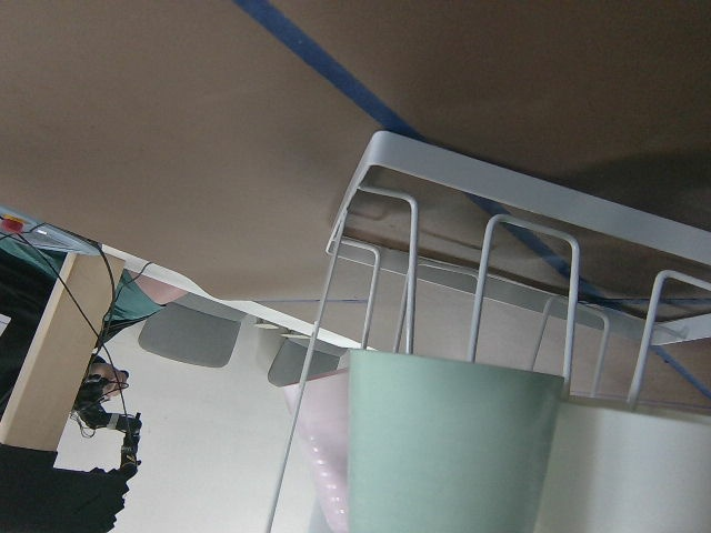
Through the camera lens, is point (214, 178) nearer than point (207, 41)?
No

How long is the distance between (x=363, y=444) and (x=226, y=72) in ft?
0.456

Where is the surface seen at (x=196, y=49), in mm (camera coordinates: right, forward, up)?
(-55, 177, 75)

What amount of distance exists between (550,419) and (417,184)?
115 millimetres

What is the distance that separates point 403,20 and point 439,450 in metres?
0.125

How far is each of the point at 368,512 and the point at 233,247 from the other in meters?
0.274

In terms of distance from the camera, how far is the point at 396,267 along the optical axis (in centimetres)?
32.3

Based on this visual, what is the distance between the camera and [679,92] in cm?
14.5

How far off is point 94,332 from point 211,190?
838 mm

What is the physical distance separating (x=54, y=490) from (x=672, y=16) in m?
1.198

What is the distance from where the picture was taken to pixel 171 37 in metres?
0.174

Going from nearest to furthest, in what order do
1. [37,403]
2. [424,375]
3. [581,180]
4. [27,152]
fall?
[424,375]
[581,180]
[27,152]
[37,403]

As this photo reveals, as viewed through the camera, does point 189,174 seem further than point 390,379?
Yes

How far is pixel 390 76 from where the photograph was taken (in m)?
0.167

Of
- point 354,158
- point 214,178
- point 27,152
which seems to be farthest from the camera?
point 27,152

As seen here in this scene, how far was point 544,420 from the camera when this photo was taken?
16.5 cm

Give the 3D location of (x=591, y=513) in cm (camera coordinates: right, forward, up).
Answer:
(8.0, 17.5, -8.3)

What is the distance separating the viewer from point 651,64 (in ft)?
0.452

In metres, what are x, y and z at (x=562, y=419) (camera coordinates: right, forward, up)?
(0.075, 0.186, -0.054)

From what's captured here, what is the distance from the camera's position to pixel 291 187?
27.0 centimetres

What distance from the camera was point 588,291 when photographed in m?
0.314

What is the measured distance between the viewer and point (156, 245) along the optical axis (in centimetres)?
45.8

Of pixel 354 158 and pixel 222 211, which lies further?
pixel 222 211
